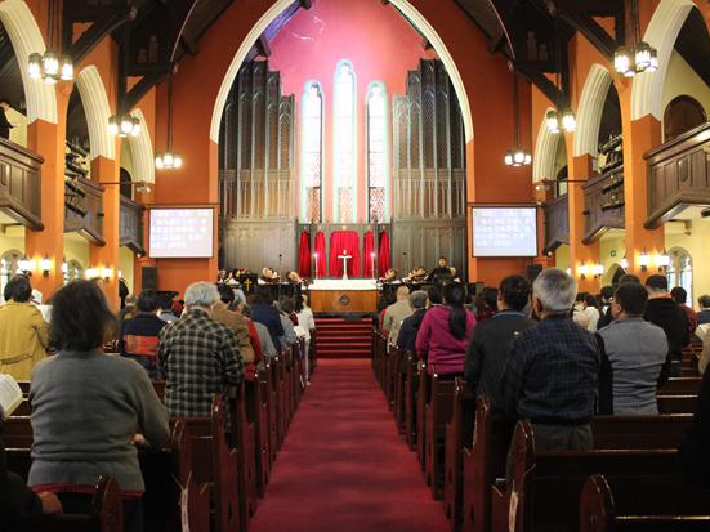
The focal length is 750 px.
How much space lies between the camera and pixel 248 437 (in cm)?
478

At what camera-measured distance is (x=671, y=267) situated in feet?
53.9

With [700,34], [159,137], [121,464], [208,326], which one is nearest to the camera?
[121,464]

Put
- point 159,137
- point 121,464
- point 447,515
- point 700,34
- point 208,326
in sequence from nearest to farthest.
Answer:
point 121,464, point 208,326, point 447,515, point 700,34, point 159,137

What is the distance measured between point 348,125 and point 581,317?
16.8 meters

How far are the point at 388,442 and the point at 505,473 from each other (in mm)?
4097

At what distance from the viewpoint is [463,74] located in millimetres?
18249

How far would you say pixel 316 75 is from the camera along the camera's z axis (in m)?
23.1

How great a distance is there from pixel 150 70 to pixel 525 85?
8942 millimetres

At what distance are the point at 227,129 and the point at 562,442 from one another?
65.4ft

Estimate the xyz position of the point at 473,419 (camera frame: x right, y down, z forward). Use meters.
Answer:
(0.68, 0.88, 4.30)

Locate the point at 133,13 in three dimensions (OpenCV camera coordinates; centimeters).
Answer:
(-368, -419, 1231)

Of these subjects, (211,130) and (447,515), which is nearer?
(447,515)

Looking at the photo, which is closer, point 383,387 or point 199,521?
point 199,521

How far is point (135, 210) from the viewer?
17.6 m

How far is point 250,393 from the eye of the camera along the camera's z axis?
5329 millimetres

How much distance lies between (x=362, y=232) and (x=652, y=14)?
11370 mm

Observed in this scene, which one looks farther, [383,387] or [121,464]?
[383,387]

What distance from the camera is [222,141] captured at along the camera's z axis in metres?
21.8

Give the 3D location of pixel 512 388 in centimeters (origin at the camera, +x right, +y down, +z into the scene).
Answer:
(63, 49, 301)

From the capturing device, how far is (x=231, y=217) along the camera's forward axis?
2130 cm

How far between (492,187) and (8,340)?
1463cm

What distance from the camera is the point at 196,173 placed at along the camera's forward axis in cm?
1817
